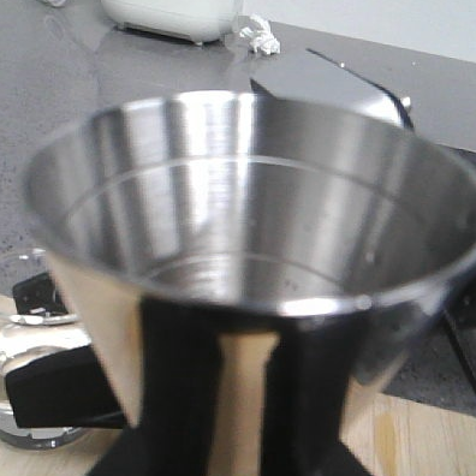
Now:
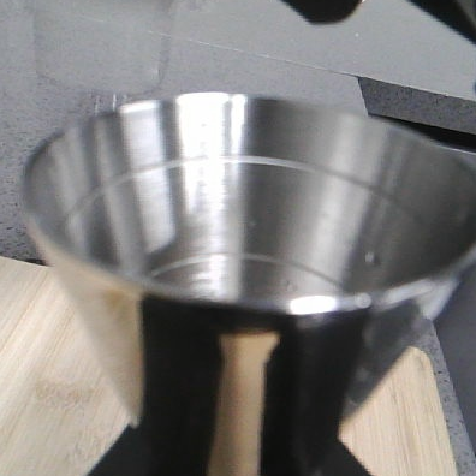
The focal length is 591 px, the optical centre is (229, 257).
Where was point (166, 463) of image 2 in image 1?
on the gripper
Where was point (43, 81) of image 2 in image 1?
hidden
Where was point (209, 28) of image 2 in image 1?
hidden
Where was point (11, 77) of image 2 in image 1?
hidden
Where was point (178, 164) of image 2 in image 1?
moved
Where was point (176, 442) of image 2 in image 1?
on the gripper
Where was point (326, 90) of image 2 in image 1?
hidden
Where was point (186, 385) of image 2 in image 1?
on the gripper
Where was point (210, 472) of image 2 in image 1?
on the gripper
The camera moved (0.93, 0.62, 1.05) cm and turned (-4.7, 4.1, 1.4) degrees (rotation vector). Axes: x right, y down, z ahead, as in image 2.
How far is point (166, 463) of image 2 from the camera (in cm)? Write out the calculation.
Same point in image 1: it moves with the camera, so can't triangulate
Depth ≈ 7.5 cm
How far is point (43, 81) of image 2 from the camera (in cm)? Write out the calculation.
Same point in image 1: hidden, so can't triangulate
Depth ≈ 49.8 cm
